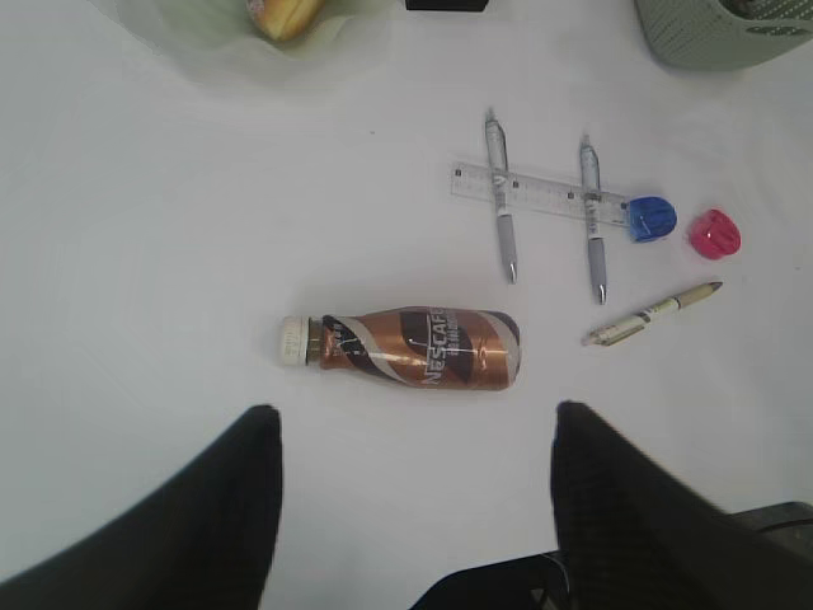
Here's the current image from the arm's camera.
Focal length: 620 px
Is the bottle at pixel column 410, row 346 small enough across to fit a 20 mm opening?
A: Yes B: No
-> B
Which is closest to the camera between the basket at pixel column 695, row 34 and the bread at pixel column 283, row 19?
A: the bread B: the basket
-> A
What's the distance to the white cap at pixel column 295, row 327 from the camera position?
A: 411 mm B: 881 mm C: 192 mm D: 90 mm
-> A
